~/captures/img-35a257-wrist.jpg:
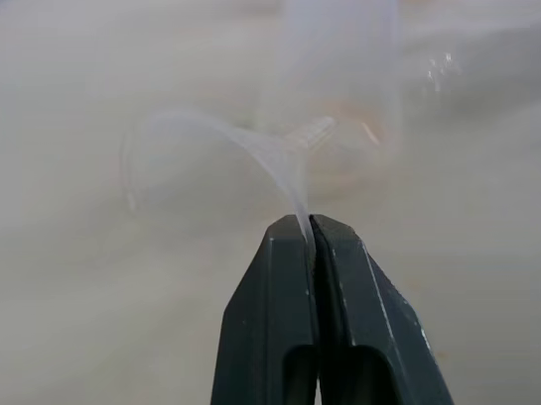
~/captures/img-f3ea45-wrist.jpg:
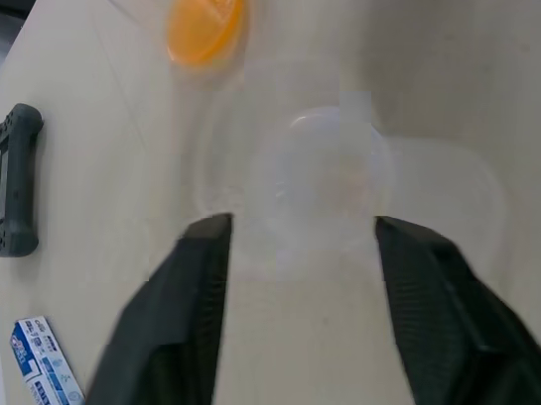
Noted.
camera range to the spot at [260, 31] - 32 cm.
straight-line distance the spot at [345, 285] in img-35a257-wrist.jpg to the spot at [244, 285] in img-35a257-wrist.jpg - 2 cm.
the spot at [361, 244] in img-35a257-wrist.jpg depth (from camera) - 8 cm.
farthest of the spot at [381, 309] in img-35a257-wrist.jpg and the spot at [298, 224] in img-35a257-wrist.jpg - The spot at [298, 224] in img-35a257-wrist.jpg.
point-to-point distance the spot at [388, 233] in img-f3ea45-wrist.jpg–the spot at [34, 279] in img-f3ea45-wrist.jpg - 57 cm.
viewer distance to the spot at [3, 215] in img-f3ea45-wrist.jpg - 54 cm.
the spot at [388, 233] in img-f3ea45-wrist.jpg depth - 10 cm.
